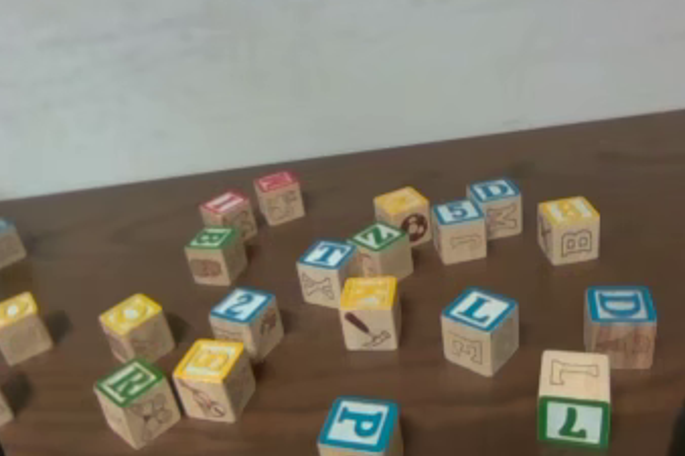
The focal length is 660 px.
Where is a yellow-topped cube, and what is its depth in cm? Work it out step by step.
Location: (568, 215)
Edge pixels: (569, 199), (569, 262)
Span in pixels = 262 - 199 = 63 px
Actual span ≈ 4.0 cm
Depth = focal length × actual span / span in pixels = 660 × 4.0 / 63 = 41.9 cm
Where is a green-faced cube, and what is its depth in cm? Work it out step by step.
Location: (134, 394)
Edge pixels: (116, 371), (159, 433)
Span in pixels = √((159 - 116)² + (433 - 371)²) = 75 px
Actual span ≈ 3.9 cm
Depth = focal length × actual span / span in pixels = 660 × 3.9 / 75 = 34.3 cm
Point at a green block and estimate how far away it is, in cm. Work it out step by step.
Location: (572, 418)
Edge pixels: (537, 418), (608, 426)
Span in pixels = √((608 - 537)² + (426 - 418)²) = 71 px
Actual span ≈ 3.0 cm
Depth = focal length × actual span / span in pixels = 660 × 3.0 / 71 = 27.9 cm
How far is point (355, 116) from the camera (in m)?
0.61
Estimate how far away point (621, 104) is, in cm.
59.3
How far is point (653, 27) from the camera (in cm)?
55.8
